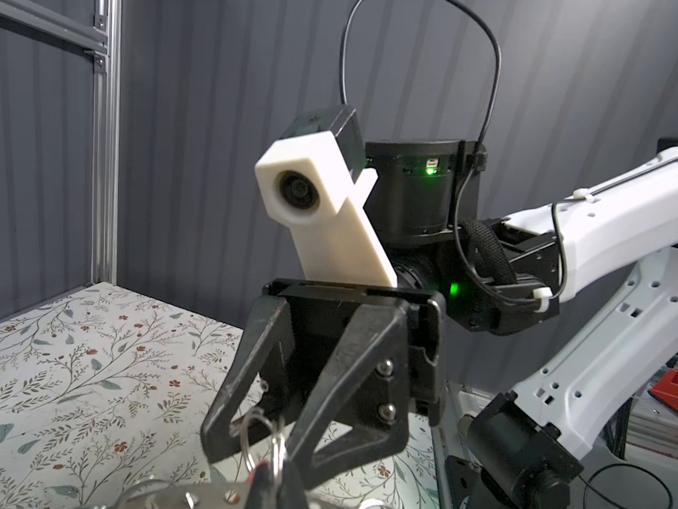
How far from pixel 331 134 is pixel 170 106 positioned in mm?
664

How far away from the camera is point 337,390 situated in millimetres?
141

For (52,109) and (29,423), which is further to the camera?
(52,109)

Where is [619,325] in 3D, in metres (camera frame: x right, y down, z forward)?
(0.250, 0.062, 0.381)

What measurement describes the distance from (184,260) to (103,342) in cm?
24.9

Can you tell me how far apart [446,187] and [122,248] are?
764 mm

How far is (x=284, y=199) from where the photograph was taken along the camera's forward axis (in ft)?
0.545

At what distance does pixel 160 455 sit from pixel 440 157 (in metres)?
0.409

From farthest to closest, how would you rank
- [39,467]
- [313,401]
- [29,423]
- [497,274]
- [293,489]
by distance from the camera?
[29,423] → [39,467] → [497,274] → [313,401] → [293,489]

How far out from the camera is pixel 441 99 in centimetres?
63.1

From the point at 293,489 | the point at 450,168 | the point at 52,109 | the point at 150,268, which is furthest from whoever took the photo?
the point at 150,268

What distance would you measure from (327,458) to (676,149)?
39.2 cm

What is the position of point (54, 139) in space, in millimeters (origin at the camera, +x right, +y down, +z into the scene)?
(-515, -197, 589)

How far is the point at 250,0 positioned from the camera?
0.628 m

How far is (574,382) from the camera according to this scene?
376 mm

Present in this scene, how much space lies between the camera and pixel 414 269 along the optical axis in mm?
259

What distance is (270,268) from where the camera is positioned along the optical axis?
0.726 metres

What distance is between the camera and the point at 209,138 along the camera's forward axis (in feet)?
2.244

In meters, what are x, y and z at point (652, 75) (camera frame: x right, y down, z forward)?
(0.418, -0.225, 0.600)

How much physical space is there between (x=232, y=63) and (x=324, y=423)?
668 millimetres

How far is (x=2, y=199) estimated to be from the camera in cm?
51.2

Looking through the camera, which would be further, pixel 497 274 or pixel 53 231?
pixel 53 231

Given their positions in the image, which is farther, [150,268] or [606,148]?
[150,268]
